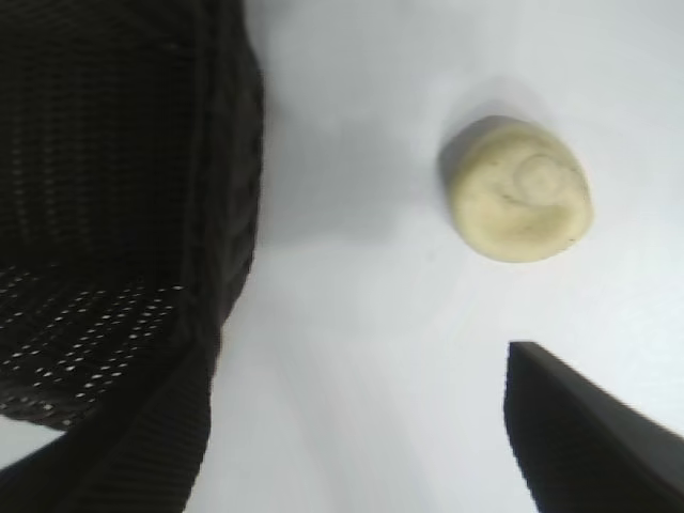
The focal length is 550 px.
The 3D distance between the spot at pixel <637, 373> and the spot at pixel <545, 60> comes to 15.0cm.
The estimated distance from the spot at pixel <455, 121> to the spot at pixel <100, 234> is 20.1cm.
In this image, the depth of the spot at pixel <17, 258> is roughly 31.8cm.
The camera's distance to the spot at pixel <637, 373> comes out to 25.6cm.
